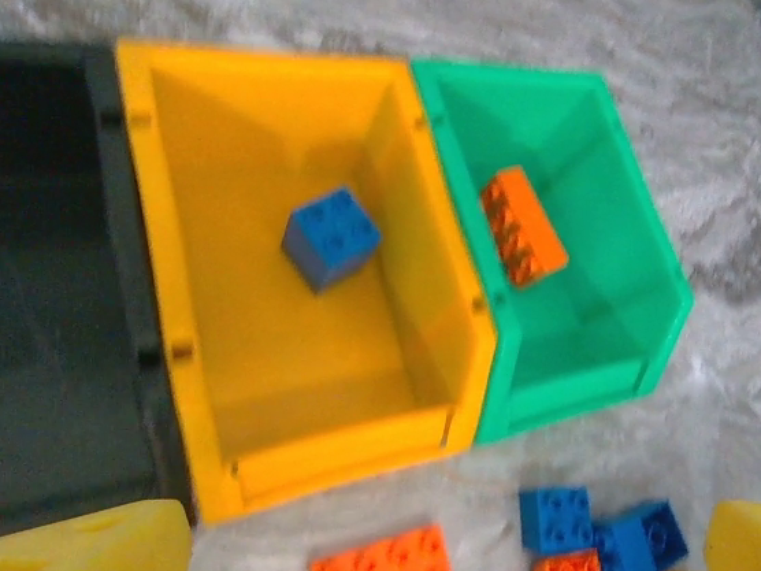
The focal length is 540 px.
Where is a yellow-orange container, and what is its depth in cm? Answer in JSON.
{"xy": [305, 393], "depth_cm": 26.0}
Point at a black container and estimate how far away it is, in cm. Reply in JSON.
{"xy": [86, 434], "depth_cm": 22.2}
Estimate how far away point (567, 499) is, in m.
0.28
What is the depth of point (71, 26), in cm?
27.4
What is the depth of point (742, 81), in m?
0.51
